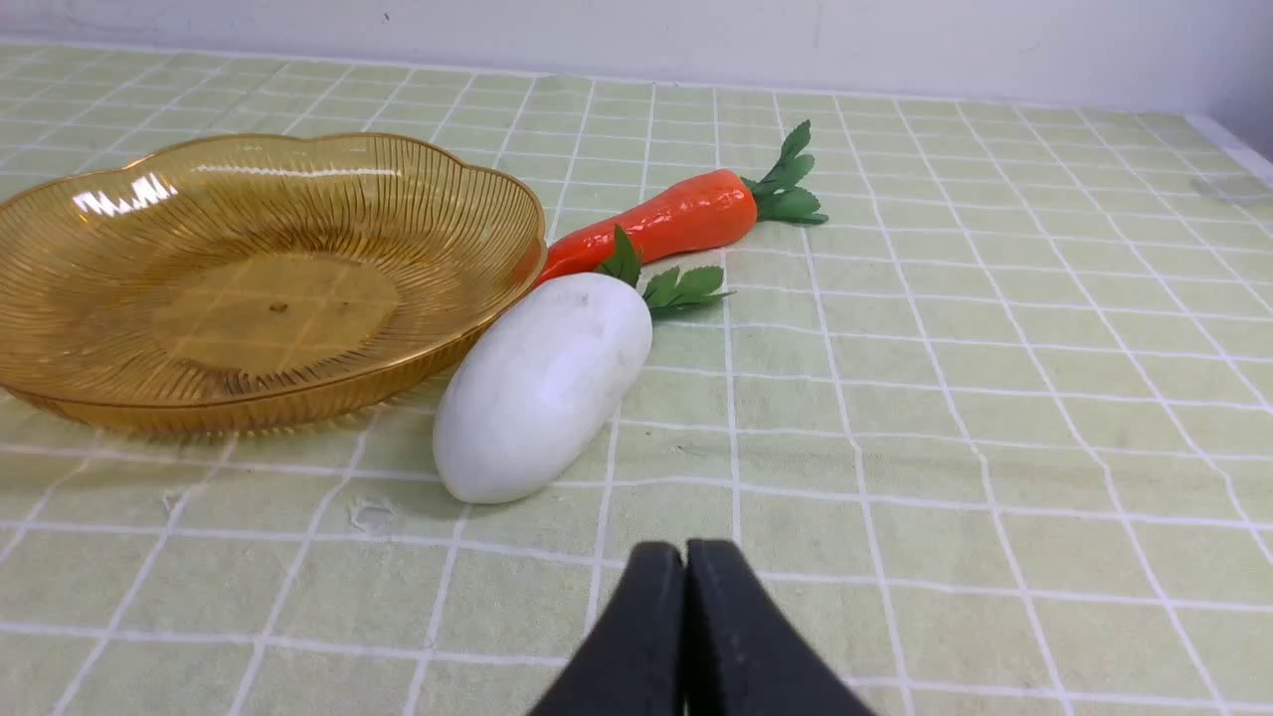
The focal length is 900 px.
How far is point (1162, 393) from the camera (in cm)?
41.5
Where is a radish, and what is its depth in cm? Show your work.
Location: (550, 366)
Opposite edges: (508, 310), (615, 408)
Span in the image = √((615 − 508)² + (408 − 310)²) = 145 px
Real span ≈ 5.6 cm
Distance from the camera = focal length × real span / span in the image = 900 × 5.6 / 145 = 34.8 cm
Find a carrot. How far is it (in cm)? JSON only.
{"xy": [713, 205], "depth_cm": 48.8}
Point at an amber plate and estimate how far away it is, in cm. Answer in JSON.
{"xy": [250, 279], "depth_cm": 45.0}
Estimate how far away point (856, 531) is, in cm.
33.1
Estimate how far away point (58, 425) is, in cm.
35.4
